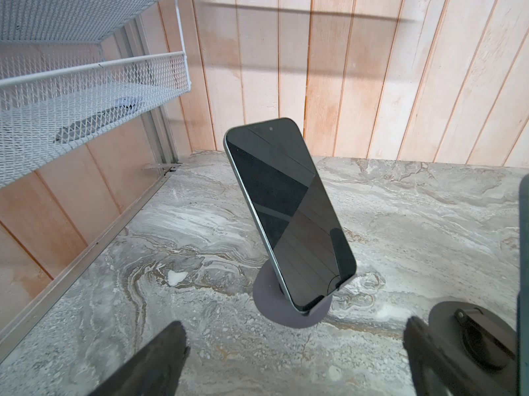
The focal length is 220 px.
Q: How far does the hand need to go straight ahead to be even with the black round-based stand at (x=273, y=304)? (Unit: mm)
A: Approximately 95 millimetres.
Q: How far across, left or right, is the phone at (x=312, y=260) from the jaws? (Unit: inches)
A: Right: 0.7 inches.
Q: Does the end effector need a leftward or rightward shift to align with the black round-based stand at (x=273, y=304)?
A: Left.
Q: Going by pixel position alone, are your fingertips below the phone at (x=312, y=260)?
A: Yes.
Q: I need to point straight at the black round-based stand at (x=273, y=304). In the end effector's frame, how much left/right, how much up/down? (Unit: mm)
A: Left: 19 millimetres, down: 95 millimetres.
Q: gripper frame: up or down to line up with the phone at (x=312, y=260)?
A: Down.
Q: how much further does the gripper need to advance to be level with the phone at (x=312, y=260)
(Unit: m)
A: Approximately 0.081 metres.
